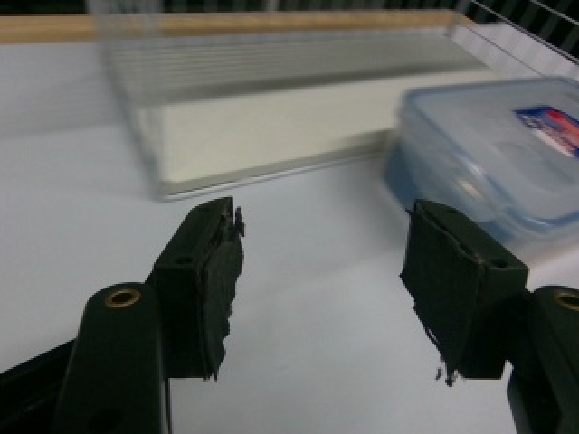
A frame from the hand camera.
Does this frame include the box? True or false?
True.
